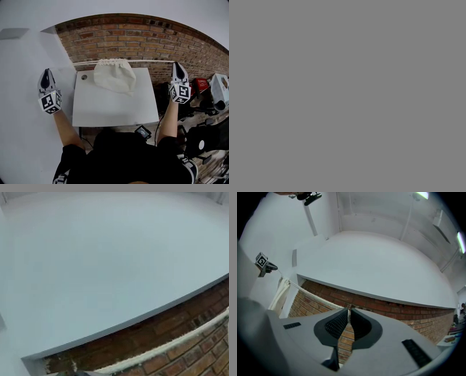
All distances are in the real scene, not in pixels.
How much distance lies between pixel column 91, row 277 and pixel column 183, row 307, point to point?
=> Approximately 19.4 inches.
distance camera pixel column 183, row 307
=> Close to 26.9 inches.
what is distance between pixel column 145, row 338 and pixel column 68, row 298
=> The distance is about 13.8 inches.
